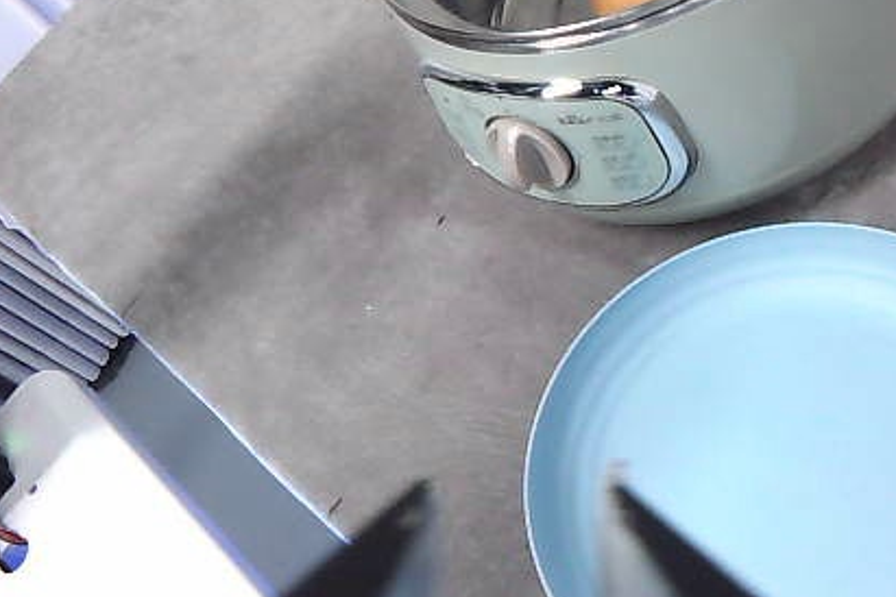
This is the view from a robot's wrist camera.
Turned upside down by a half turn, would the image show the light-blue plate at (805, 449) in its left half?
yes
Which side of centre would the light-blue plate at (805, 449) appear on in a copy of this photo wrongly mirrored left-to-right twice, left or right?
right
